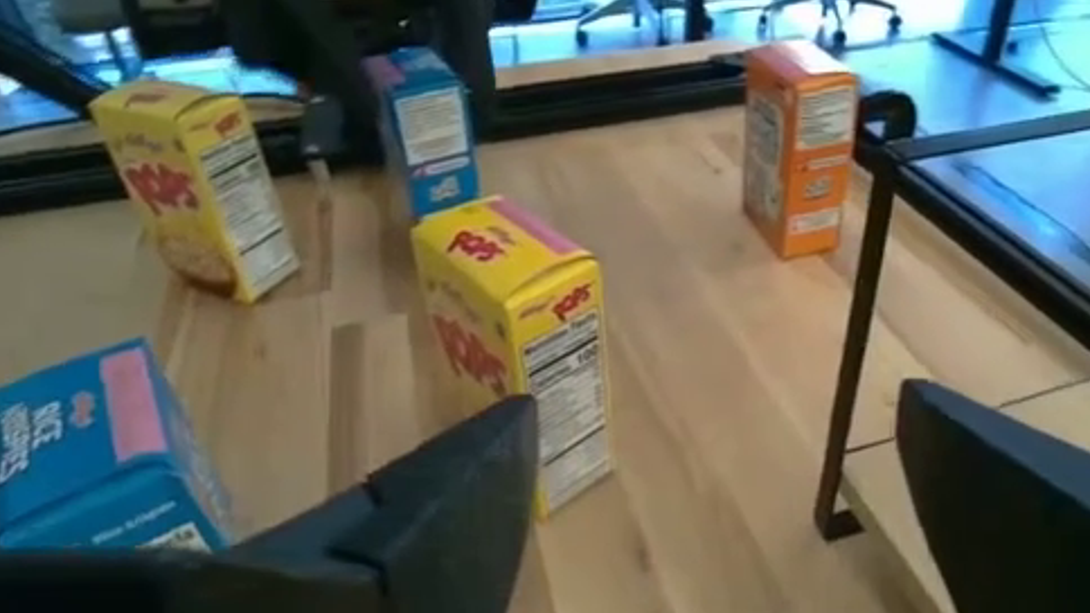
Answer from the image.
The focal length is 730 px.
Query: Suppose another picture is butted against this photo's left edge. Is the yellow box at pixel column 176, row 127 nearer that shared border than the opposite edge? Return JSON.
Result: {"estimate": "yes"}
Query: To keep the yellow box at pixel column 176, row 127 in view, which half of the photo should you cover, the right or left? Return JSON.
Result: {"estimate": "right"}
